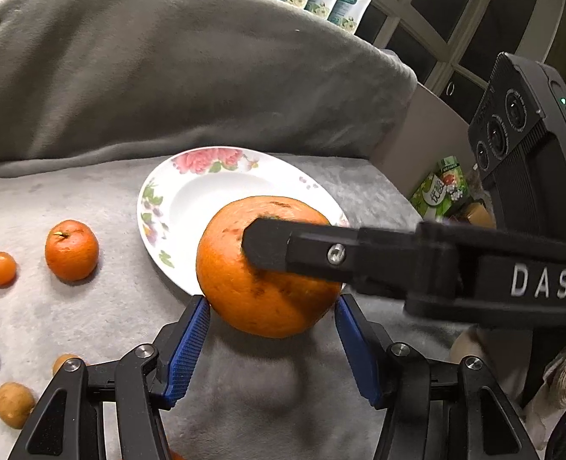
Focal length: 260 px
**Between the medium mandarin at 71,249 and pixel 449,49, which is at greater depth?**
Pixel 449,49

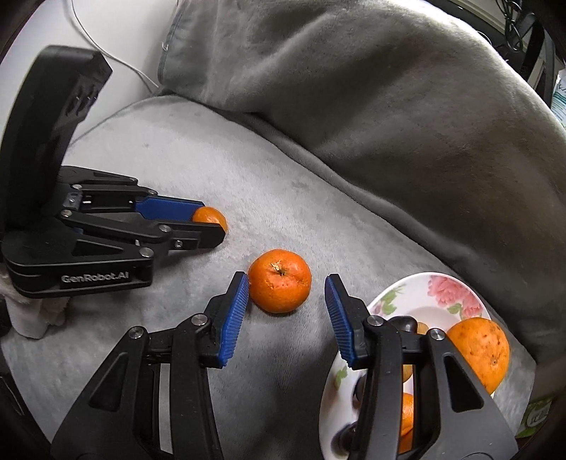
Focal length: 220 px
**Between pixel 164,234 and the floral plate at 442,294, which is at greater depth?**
The floral plate at 442,294

